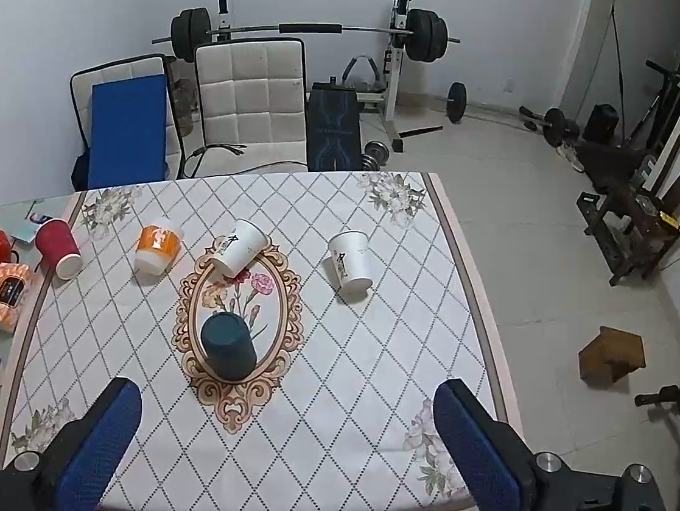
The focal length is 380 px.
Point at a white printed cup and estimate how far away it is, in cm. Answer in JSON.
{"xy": [246, 240], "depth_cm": 61.7}
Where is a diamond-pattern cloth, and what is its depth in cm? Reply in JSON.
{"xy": [337, 444], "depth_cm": 47.2}
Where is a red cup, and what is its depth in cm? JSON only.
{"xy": [56, 246], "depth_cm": 61.7}
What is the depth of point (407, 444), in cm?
46.6
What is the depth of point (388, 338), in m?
0.57
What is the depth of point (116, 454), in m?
0.10
